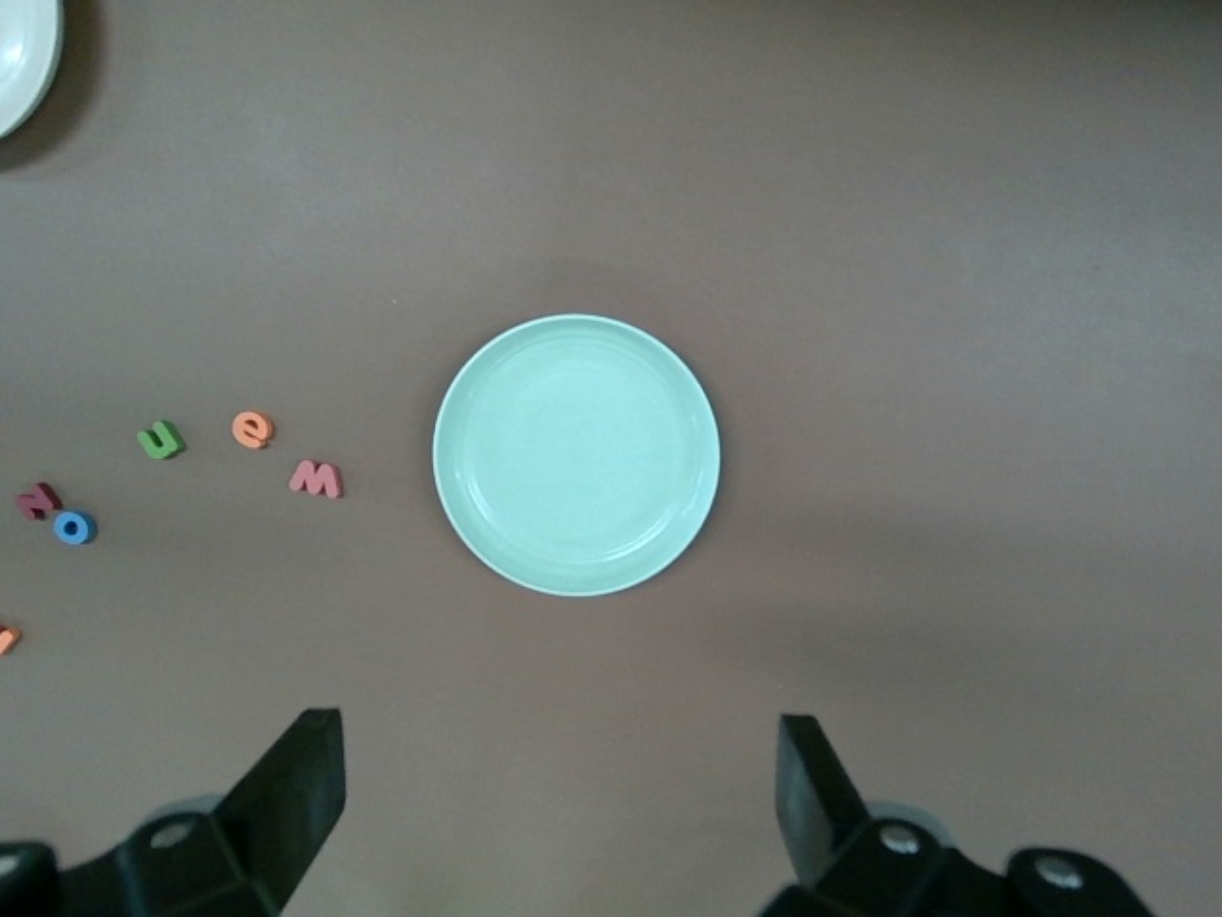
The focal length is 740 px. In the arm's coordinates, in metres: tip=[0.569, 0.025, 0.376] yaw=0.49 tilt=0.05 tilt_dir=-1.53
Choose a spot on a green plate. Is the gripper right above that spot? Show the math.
Green plate: pixel (575, 455)
Spot straight below the gripper: (606, 461)
Gap right in the image: about -0.021 m
Gap up in the image: about 0.005 m
Image right, in the arm's axes = (cos(yaw), sin(yaw)) = (cos(0.49), sin(0.49)) = (0.882, 0.471)
Image up, in the arm's axes = (-sin(yaw), cos(yaw)) = (-0.471, 0.882)
Move = gap right * image right + gap up * image up = -0.021 * (0.882, 0.471) + 0.005 * (-0.471, 0.882) = (-0.021, -0.005) m
Goal = tip + move = (0.569, 0.025) + (-0.021, -0.005) = (0.548, 0.020) m
Length of the move = sqrt((-0.021)^2 + (-0.005)^2) = 0.022 m
Lined up (within 0.02 m)? 0.022 >= 0.02, so no
